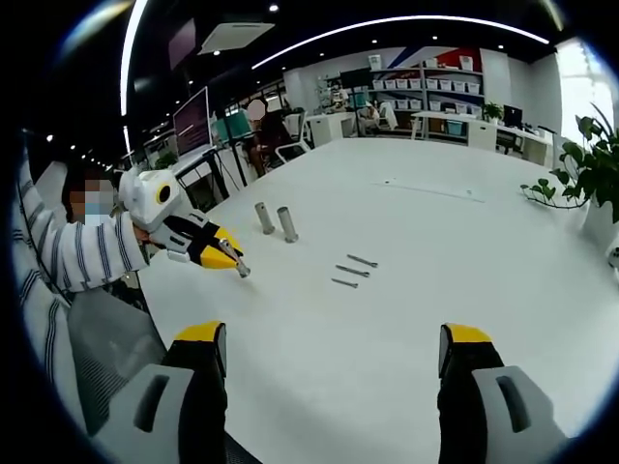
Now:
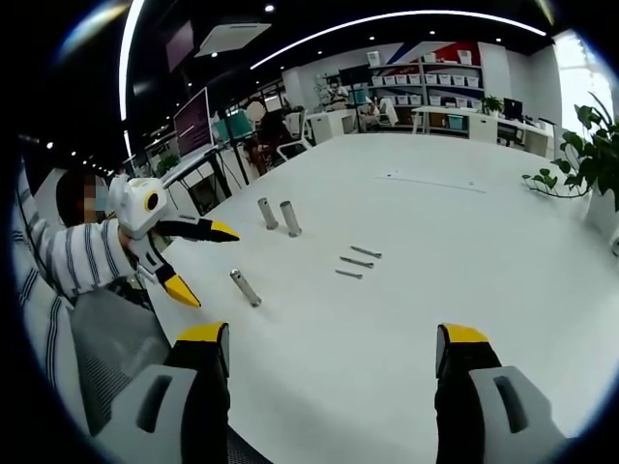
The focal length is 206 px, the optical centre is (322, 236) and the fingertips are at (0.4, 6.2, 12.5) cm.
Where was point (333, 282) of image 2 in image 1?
[329, 290]
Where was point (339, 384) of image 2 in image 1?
[336, 390]
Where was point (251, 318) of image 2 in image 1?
[248, 322]
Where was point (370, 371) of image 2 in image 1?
[367, 378]
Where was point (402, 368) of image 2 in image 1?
[400, 375]
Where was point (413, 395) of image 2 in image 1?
[412, 400]
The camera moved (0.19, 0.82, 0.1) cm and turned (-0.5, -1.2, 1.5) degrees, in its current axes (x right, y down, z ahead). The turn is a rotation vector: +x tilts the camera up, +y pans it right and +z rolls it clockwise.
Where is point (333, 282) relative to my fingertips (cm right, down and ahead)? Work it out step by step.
In image 1: (329, 290)
Lens distortion: small
With the camera's turn undone = (329, 290) rotated by (0.5, 1.2, -1.5) degrees = (335, 288)
Shift in y = 288 − 282 = 6 px, too small to triangulate
Estimated depth ≈ 26.9 cm
Right of the camera ≈ 1.5 cm
Down from the camera ≈ 6.2 cm
Offset = (right, down, depth) − fingertips = (1.5, 6.2, 26.9) − (0.4, 6.2, 12.5) = (1.1, 0.0, 14.4) cm
Would the fingertips close on that exact spot? no
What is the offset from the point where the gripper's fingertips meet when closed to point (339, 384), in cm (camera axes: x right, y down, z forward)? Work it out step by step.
In image 1: (336, 390)
Lens distortion: too large to triangulate
Estimated depth ≈ 16.0 cm
Right of the camera ≈ 1.7 cm
Down from the camera ≈ 14.2 cm
Offset = (right, down, depth) − fingertips = (1.7, 14.2, 16.0) − (0.4, 6.2, 12.5) = (1.3, 8.0, 3.5) cm
Would the fingertips close on that exact spot? no
